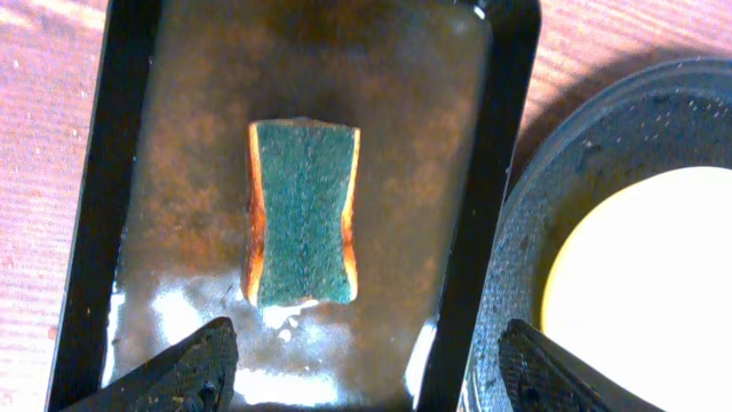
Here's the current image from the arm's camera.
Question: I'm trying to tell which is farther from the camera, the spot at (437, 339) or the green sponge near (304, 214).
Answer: The spot at (437, 339).

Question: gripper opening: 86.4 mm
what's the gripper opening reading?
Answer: 86.4 mm

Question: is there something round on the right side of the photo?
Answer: yes, there's a pale round thing on a dark round one over there.

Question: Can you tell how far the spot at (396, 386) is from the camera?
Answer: 0.227m.

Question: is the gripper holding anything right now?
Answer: no, there's nothing between its fingers.

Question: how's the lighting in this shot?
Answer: bright, with glare and blown-out highlights

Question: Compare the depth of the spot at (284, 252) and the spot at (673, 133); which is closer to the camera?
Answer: The spot at (284, 252).

